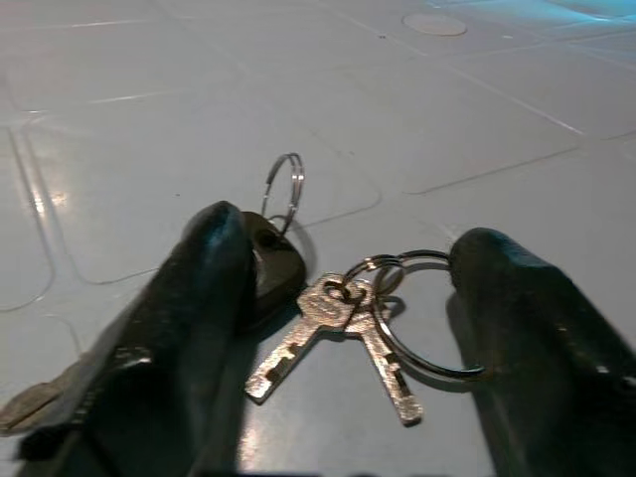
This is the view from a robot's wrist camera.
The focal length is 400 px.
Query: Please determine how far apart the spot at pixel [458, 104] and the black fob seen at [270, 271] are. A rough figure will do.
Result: 14 cm
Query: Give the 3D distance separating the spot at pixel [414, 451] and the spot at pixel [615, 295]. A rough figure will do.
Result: 8 cm
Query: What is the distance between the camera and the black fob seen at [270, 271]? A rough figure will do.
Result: 10 cm
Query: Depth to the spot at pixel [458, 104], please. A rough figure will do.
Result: 19 cm
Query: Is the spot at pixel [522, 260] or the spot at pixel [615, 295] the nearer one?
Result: the spot at pixel [522, 260]
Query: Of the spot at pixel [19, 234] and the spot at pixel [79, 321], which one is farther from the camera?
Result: the spot at pixel [19, 234]
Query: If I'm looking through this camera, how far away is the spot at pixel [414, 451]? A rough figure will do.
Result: 8 cm
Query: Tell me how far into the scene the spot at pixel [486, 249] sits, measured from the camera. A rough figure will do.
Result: 9 cm
